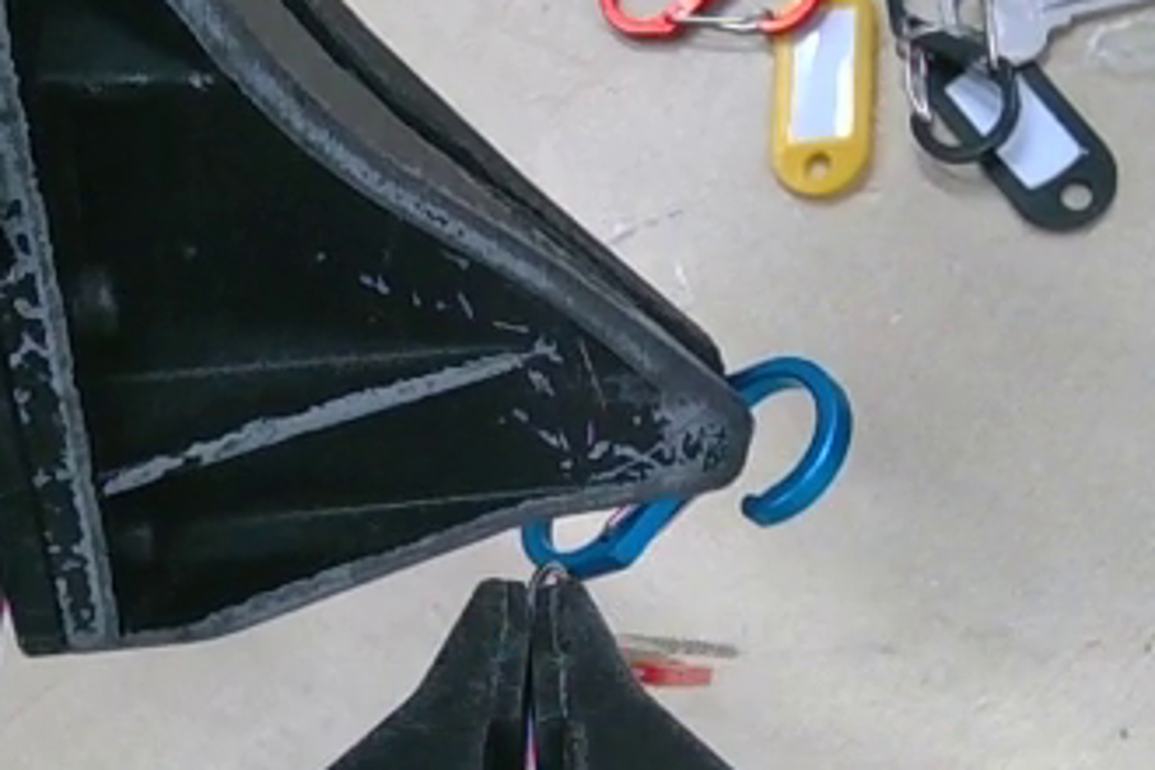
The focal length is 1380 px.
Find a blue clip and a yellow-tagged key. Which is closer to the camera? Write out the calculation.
Blue clip: at (792, 495), depth ≈ 16.5 cm
Yellow-tagged key: at (824, 61), depth ≈ 29.9 cm
Compare the depths: 16.5 < 29.9
Closer to the camera: blue clip
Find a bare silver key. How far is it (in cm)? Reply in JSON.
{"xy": [1034, 5], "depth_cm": 28.9}
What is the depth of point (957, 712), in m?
0.281
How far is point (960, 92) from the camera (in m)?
0.291
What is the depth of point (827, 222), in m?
0.299
